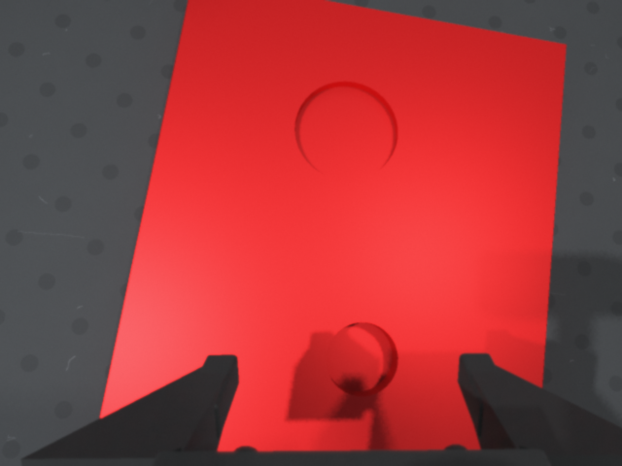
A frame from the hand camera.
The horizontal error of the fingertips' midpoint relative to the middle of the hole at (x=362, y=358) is 1.2 cm.
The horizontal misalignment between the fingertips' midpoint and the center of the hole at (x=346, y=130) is 9.3 cm.
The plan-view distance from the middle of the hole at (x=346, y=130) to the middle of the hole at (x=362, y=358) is 9.6 cm.
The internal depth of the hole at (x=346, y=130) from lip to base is 0.5 cm.
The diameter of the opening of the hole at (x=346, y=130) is 4.5 cm.
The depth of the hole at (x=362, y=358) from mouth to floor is 1.5 cm.
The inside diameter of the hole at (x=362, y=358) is 2.9 cm.
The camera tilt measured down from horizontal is 81 degrees.
